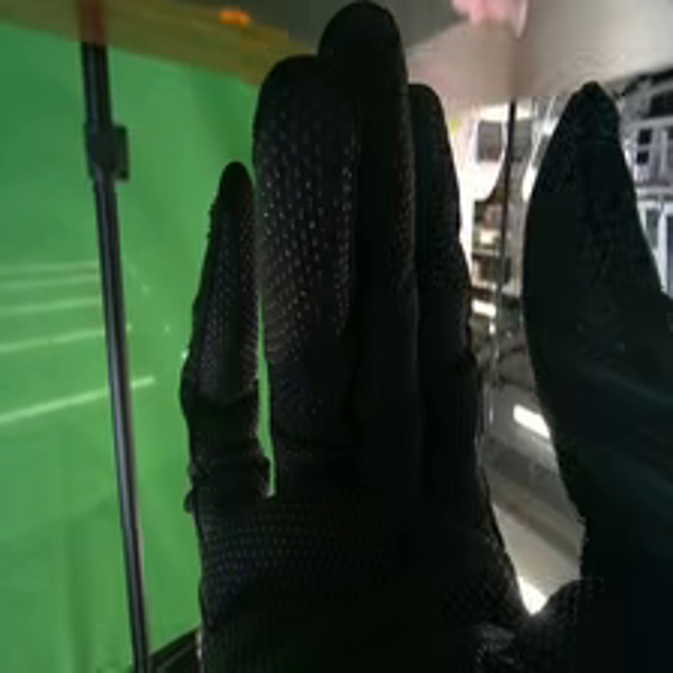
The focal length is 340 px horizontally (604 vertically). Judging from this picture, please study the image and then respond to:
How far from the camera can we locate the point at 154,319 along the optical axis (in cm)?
110.5

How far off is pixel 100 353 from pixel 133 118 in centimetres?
41.8

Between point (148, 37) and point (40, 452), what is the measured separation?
104.9 centimetres

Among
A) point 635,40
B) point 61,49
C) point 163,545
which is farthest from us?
point 163,545

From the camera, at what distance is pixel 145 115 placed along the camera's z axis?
3.343 feet

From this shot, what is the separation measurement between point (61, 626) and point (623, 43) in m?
1.520

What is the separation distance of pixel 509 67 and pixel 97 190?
0.421m

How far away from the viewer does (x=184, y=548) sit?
124.7 cm

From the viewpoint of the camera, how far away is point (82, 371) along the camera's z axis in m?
1.028

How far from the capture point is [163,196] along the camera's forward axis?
107.2 cm

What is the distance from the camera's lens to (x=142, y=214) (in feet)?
3.437

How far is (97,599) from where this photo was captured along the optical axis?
1120 mm

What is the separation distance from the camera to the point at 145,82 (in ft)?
3.310

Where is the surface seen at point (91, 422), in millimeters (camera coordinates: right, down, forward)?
(-780, 155, 1057)

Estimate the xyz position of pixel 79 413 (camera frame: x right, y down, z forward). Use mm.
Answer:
(-802, 136, 1036)

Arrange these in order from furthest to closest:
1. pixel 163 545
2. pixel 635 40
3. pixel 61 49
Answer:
1. pixel 163 545
2. pixel 61 49
3. pixel 635 40

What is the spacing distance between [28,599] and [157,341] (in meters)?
0.556

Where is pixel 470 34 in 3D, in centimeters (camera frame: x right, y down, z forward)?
(11.1, -14.4, 28.8)

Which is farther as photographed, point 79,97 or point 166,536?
point 166,536

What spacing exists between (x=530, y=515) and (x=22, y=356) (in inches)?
142.97

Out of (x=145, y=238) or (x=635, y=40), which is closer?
(x=635, y=40)

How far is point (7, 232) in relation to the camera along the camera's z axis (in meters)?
0.899
